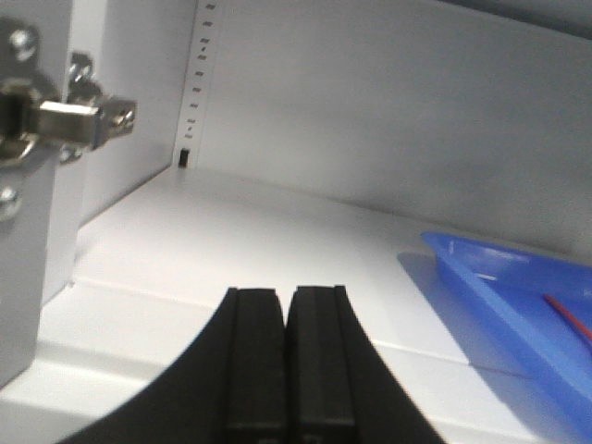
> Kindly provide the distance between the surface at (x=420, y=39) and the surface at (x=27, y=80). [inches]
20
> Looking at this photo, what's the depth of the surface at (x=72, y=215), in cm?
22
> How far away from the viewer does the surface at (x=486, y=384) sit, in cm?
24
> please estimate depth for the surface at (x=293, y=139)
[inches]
23
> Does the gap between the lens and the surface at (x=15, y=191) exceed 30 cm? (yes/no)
no
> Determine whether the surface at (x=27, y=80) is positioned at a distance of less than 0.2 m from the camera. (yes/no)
yes
